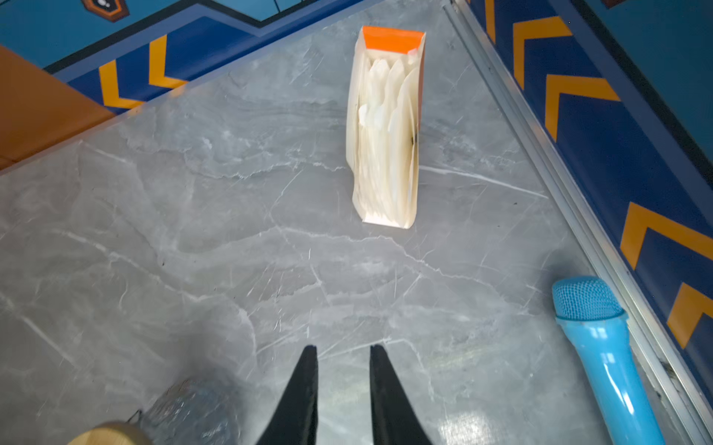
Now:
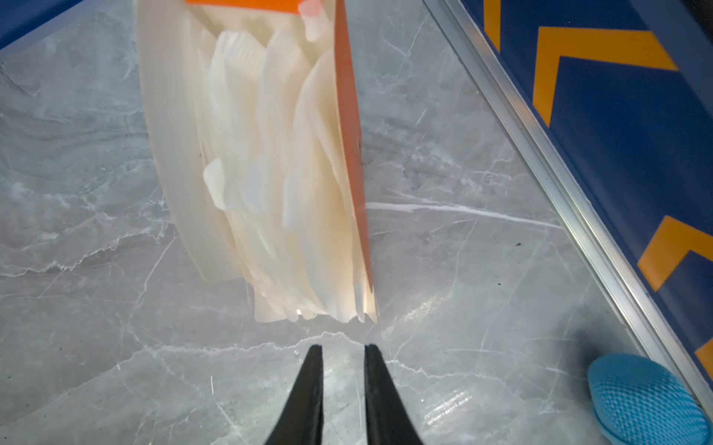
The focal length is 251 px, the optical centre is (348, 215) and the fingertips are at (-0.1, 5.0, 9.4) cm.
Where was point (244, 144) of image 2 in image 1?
[377, 99]
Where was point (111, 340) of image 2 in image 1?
[259, 219]
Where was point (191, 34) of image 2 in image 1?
[363, 59]
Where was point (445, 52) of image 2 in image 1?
[480, 84]
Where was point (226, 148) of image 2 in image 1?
[369, 101]
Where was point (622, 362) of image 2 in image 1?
[576, 279]
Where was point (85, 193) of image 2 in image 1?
[259, 140]
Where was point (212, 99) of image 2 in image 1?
[368, 82]
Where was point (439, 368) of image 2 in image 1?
[450, 271]
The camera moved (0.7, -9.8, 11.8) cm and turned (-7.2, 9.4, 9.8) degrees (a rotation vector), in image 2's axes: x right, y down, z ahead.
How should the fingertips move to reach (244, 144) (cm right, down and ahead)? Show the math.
In image 1: (377, 99)
Lens distortion: small, but non-square pixels can throw off triangulation
Depth ≈ 8.4 cm
Right of the camera ≈ -3.5 cm
Down from the camera ≈ -2.2 cm
Offset = (right, down, depth) - fingertips = (-3.5, -2.2, 8.4) - (-0.1, 5.0, 9.4) = (-3.4, -7.2, -1.0) cm
Would the fingertips close on that exact spot? no
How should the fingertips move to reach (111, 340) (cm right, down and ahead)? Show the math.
In image 1: (259, 219)
Lens distortion: small
With the camera's turn undone = (259, 219) rotated by (7.2, -9.4, -9.8) degrees = (209, 207)
Shift in y = 207 - 340 = -133 px
Pixels from centre = 207 - 215 = -8 px
Depth = (focal length × move down - pixels from centre × move ahead) / shift = (251 × (-9.8) - (-8) × 11.8) / (-133) = (-2459.8 - (-94.4)) / (-133) = -2365.4 / (-133) = 17.8 cm
Right of the camera ≈ -16.9 cm
Down from the camera ≈ 8.3 cm
Offset = (right, down, depth) - fingertips = (-16.9, 8.3, 17.8) - (-0.1, 5.0, 9.4) = (-16.8, 3.3, 8.4) cm
Would the fingertips close on that exact spot? no
